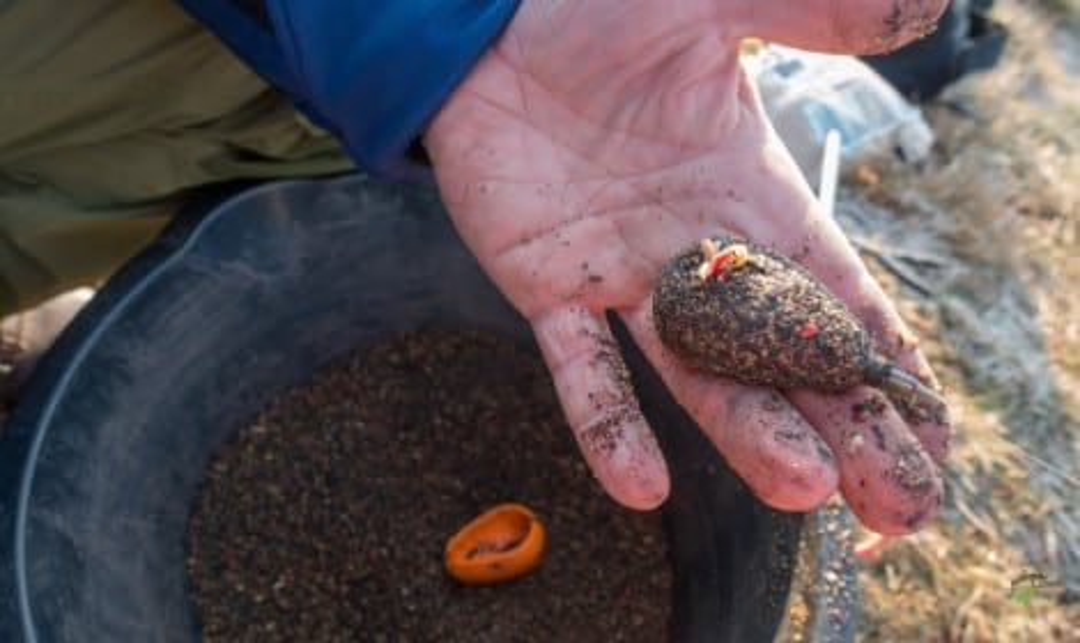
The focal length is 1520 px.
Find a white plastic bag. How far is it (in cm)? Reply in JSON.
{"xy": [835, 106], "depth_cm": 65.1}
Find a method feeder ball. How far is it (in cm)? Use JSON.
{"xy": [770, 324], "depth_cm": 41.6}
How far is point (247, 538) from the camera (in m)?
0.513
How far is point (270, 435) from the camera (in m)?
0.537
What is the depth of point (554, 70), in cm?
46.9
